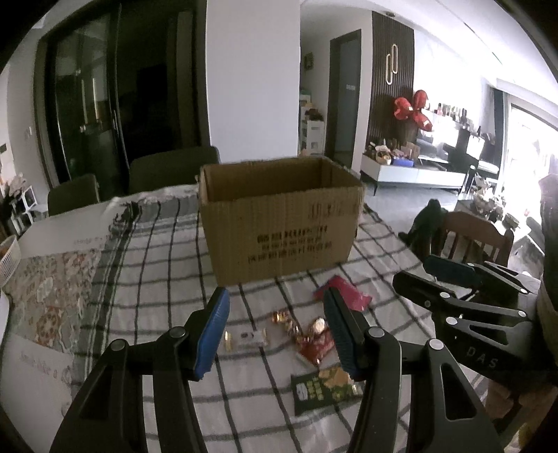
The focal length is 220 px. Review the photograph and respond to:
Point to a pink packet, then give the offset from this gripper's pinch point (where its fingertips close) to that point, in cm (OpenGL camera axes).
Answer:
(349, 294), offset (10.6, -5.0, -16.2)

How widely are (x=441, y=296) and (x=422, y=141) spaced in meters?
3.082

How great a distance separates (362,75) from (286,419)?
114.22 inches

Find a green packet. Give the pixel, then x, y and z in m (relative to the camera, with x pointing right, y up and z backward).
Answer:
(323, 389), at (0.052, -0.170, -0.191)

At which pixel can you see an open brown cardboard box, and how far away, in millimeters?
(279, 216), 268 millimeters

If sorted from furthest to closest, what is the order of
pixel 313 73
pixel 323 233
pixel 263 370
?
pixel 313 73, pixel 323 233, pixel 263 370

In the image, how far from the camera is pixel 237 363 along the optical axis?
22.8cm

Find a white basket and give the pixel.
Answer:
(9, 258)

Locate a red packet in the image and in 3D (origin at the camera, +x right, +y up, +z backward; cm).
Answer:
(316, 347), at (4.8, -13.3, -23.1)

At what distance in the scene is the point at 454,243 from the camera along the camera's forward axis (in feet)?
1.445

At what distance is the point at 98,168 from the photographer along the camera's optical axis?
1209 mm

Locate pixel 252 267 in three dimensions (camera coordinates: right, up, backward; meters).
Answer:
(-0.035, -0.045, -0.312)

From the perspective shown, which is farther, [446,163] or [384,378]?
[446,163]

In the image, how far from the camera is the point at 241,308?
0.970ft

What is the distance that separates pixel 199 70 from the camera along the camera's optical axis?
3.095ft

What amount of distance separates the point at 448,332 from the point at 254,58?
4.816 ft

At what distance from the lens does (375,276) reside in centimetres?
34.3

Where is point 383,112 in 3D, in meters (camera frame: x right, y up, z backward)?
(1.258, 1.472, -1.983)

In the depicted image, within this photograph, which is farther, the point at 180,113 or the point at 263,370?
the point at 180,113

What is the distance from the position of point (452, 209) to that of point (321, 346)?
306.3 cm

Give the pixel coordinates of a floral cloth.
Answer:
[45, 300]

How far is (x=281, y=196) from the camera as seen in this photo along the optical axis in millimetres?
251

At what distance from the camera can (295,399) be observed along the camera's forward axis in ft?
0.613
